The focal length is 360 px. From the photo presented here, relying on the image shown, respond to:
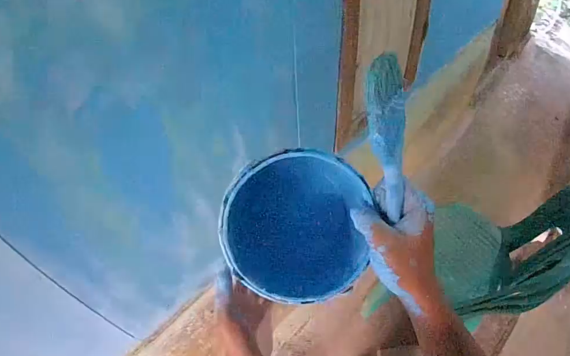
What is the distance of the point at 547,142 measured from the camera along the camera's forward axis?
2.025 metres

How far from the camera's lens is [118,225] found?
1.615ft

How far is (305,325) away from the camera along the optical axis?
1464mm

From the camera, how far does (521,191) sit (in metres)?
1.649

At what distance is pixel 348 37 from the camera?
0.696 metres

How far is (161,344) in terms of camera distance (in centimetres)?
76.2
